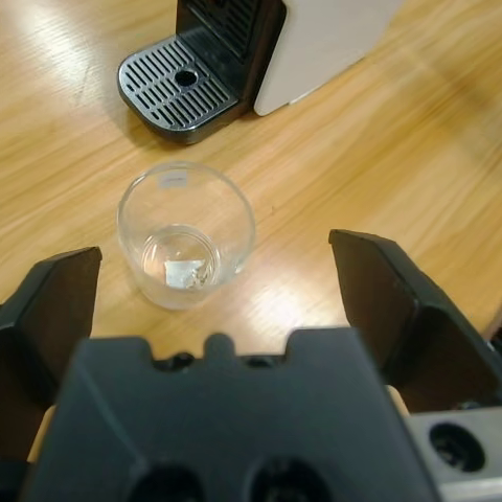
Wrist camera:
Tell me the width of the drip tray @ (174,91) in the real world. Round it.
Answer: 8cm.
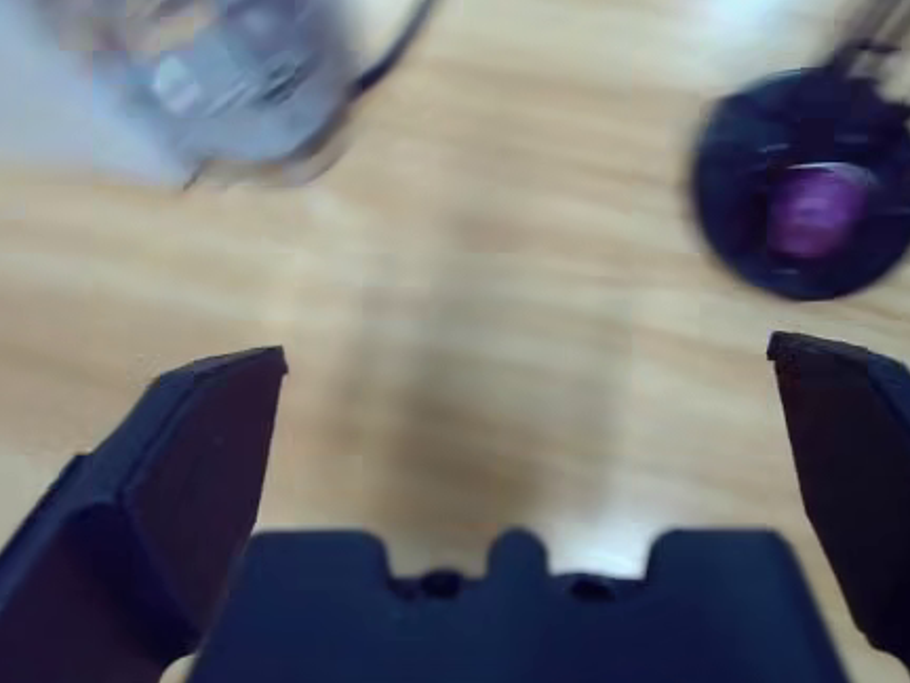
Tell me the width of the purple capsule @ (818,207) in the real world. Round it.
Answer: 3cm.
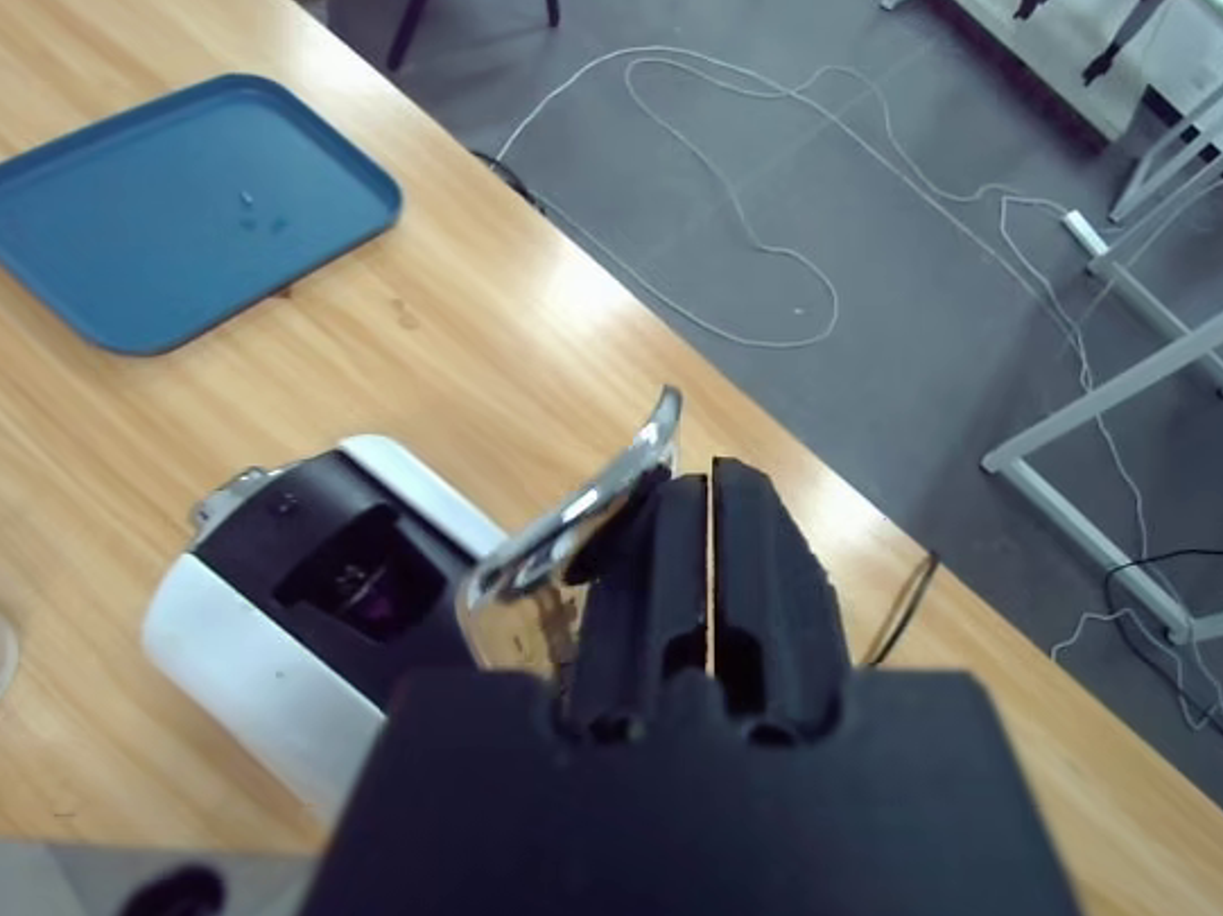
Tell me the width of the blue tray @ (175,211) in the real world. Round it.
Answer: 23cm.
